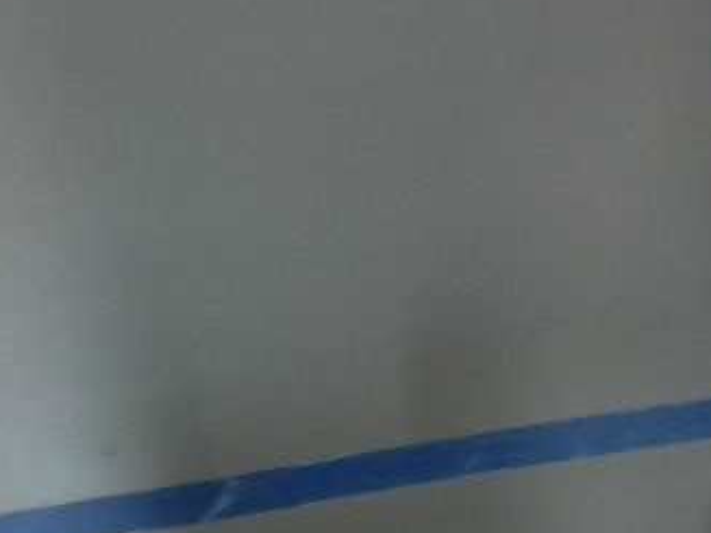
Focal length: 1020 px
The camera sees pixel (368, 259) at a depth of 24.5 cm.
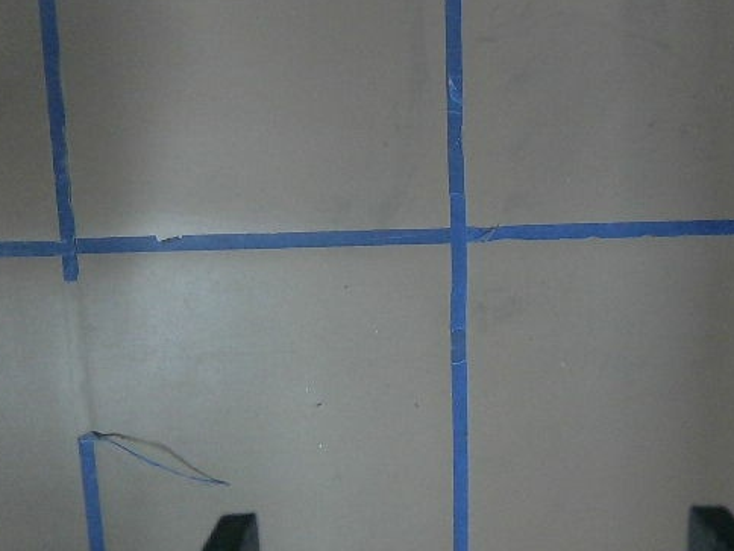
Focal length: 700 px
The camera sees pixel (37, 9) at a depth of 42.7 cm.
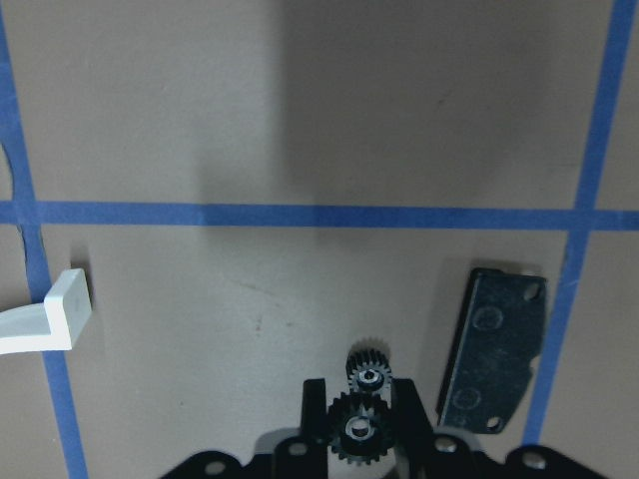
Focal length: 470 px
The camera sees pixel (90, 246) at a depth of 20.1 cm.
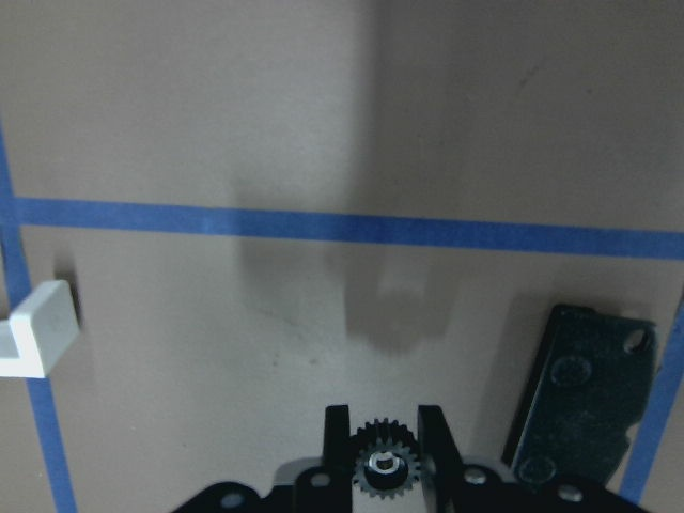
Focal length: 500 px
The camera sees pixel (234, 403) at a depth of 20.3 cm.
